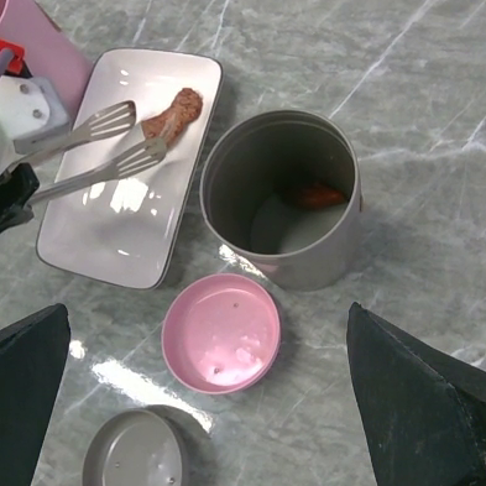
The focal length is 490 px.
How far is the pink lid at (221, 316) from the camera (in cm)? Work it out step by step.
Physical size ≈ 10.8 cm
Edge pixels: (221, 275), (221, 392)
Size in pixels = 392 - 275 = 117 px
Distance = focal length * physical size / size in pixels = 490 * 10.8 / 117 = 45.2 cm
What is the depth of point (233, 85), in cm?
51.9
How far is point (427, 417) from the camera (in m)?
0.09
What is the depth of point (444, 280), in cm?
42.3
